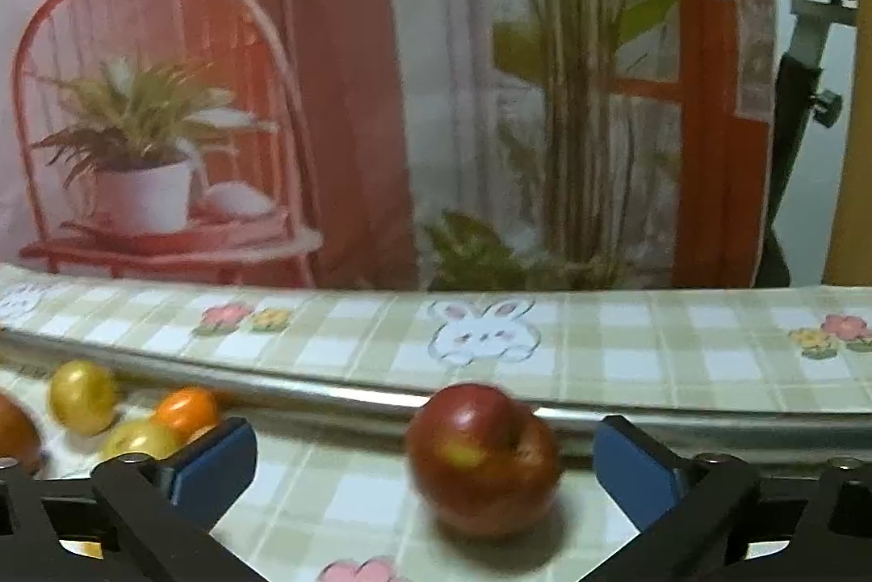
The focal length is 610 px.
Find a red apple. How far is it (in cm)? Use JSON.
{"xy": [482, 456], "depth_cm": 22.5}
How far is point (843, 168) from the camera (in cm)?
40.8
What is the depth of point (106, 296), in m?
0.51
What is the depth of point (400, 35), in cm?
55.7
